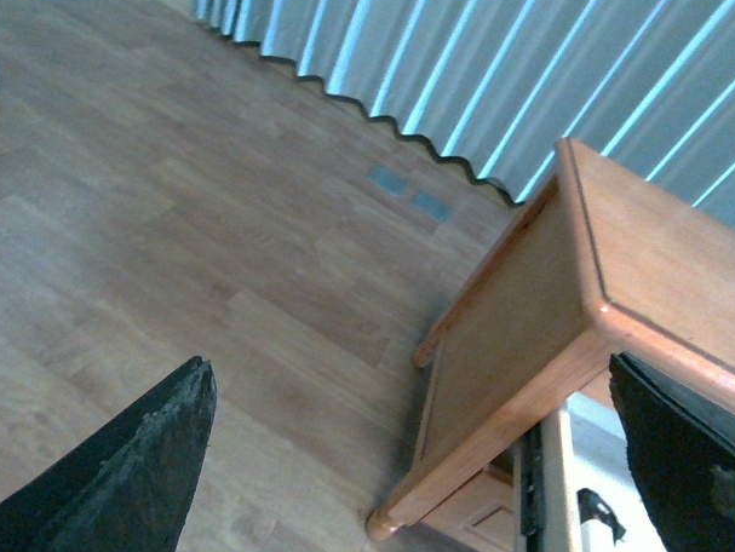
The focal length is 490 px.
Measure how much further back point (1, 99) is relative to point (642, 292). About 67.8 centimetres.
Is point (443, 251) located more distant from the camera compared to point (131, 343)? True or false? true
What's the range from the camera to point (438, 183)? Point (438, 183) sits about 176.3 centimetres away.
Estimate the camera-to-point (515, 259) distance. It's 70.4 centimetres away.
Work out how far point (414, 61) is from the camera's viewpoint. 172.5 centimetres, roughly.
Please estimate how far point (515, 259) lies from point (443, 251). Straight line: 71.5 centimetres.
